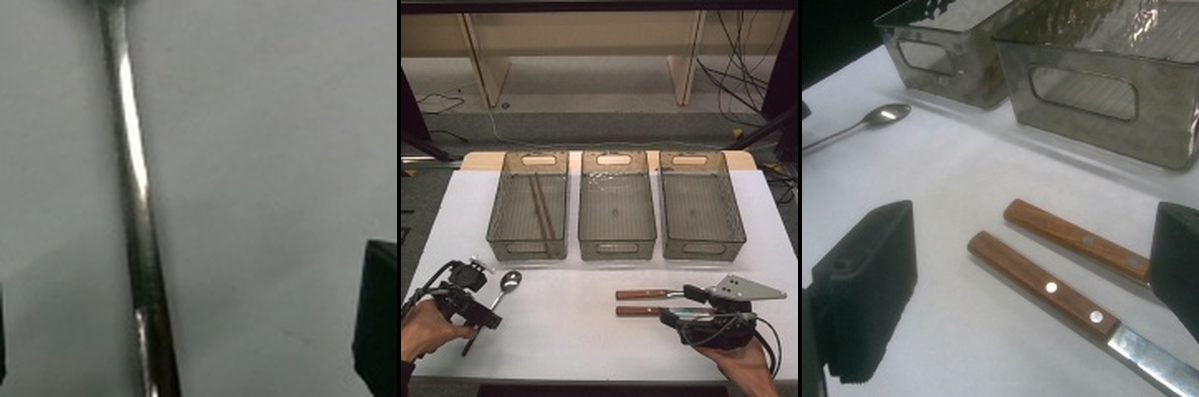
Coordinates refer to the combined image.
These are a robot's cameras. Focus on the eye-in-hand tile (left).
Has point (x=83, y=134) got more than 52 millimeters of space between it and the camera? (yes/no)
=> yes
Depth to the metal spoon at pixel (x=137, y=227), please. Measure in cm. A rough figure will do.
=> 13
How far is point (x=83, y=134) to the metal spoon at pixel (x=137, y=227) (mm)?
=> 24
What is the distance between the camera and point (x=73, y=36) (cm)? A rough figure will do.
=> 13
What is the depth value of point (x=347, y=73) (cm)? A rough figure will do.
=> 14
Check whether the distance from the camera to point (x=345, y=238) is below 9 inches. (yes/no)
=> yes
